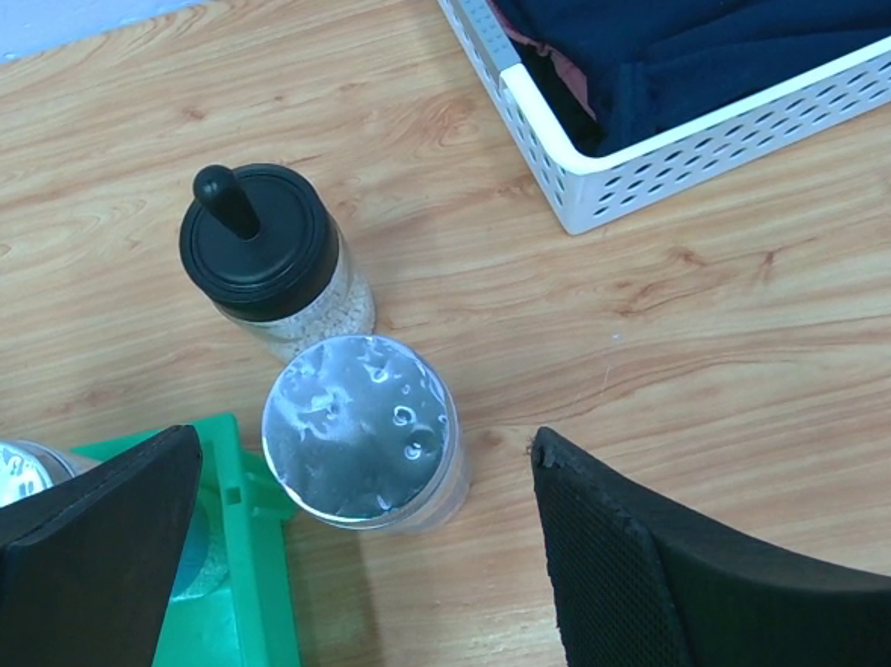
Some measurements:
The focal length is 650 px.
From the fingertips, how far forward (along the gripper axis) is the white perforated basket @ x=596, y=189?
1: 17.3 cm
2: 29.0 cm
1: 17.3 cm
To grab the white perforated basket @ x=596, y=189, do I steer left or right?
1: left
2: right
2: right
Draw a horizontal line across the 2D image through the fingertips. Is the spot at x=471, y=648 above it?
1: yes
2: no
2: no
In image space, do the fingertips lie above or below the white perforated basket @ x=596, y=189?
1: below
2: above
1: below
